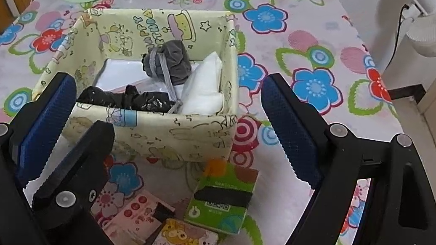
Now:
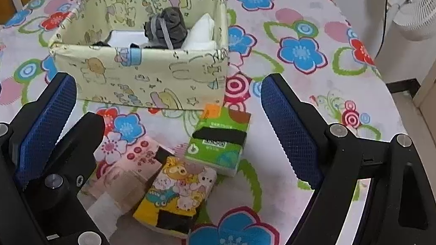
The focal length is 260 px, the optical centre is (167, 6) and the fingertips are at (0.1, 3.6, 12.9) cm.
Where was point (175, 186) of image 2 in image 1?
out of view
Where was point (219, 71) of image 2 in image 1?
[226, 135]
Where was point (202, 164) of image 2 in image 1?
[203, 228]
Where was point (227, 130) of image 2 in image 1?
[232, 190]
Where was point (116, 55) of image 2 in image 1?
[107, 117]
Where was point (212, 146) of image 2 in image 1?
[215, 209]
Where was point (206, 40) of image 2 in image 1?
[212, 92]
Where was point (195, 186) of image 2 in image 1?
out of view
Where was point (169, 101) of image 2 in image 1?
[169, 154]
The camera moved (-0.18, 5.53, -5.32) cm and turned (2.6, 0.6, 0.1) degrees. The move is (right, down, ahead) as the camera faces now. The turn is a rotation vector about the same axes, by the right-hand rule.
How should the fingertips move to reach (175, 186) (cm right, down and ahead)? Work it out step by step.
In image 1: out of view, so can't triangulate
Estimated depth ≈ 19.1 cm
Right of the camera ≈ 0.7 cm
Down from the camera ≈ 16.0 cm
Offset = (right, down, depth) - fingertips = (0.7, 16.0, 19.1) - (0.1, 3.6, 12.9) = (0.6, 12.4, 6.2) cm
Between the fingers? no
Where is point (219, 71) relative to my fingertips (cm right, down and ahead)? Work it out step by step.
In image 1: (226, 135)
Lens distortion: too large to triangulate
Estimated depth ≈ 24.8 cm
Right of the camera ≈ 5.1 cm
Down from the camera ≈ 6.5 cm
Offset = (right, down, depth) - fingertips = (5.1, 6.5, 24.8) - (0.1, 3.6, 12.9) = (5.0, 2.9, 11.9) cm
Between the fingers? no
